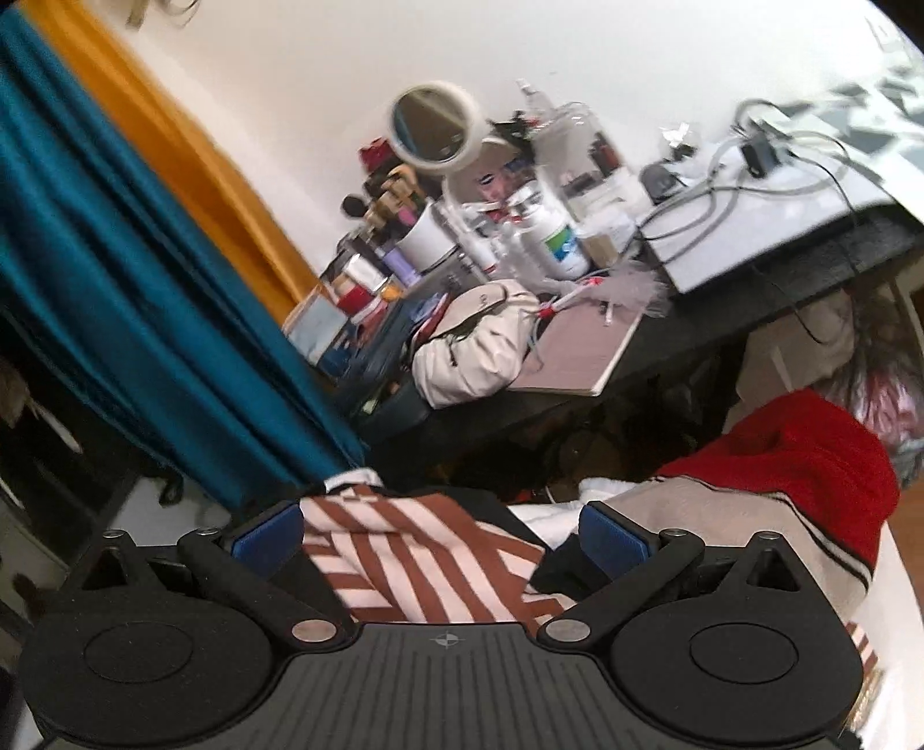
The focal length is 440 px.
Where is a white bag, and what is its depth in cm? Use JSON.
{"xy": [473, 355], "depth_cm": 62.8}
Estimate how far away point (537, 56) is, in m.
0.66
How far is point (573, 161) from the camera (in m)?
0.70
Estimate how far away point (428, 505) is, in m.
0.36
